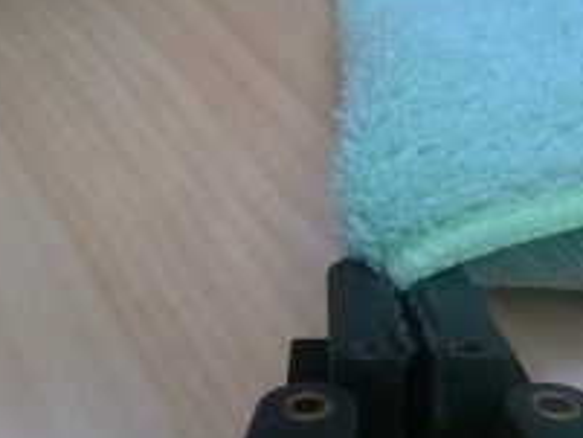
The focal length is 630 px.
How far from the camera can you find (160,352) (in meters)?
0.152

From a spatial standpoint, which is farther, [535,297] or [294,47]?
[294,47]

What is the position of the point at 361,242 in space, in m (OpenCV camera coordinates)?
(0.011, 0.004, 0.102)

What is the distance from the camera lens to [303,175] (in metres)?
0.169

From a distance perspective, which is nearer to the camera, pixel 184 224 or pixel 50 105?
pixel 184 224

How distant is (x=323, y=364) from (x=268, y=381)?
2.38 inches

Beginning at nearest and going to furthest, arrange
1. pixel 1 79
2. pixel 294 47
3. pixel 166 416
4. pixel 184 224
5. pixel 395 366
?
1. pixel 395 366
2. pixel 166 416
3. pixel 184 224
4. pixel 294 47
5. pixel 1 79

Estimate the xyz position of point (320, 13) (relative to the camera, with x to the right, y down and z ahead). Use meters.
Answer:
(0.009, -0.063, 0.200)

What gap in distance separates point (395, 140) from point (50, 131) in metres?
0.125

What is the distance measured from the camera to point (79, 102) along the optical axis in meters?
0.204

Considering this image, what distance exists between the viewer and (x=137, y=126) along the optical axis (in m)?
0.193

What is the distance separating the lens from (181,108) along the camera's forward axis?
19.2cm

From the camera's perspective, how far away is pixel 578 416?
6.5 centimetres

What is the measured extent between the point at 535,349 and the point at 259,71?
11.4 cm

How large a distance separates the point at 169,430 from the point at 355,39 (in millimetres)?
107

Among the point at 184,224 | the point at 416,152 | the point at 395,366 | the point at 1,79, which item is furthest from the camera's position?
the point at 1,79

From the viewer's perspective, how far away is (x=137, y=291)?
163mm

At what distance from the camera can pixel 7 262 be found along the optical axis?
17.8 cm

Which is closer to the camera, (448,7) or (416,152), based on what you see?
(416,152)

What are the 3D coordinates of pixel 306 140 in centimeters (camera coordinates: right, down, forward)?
(0.4, -2.1, 17.5)

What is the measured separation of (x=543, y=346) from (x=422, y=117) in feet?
0.183

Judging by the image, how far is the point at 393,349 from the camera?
0.255 ft

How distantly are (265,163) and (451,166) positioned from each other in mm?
76
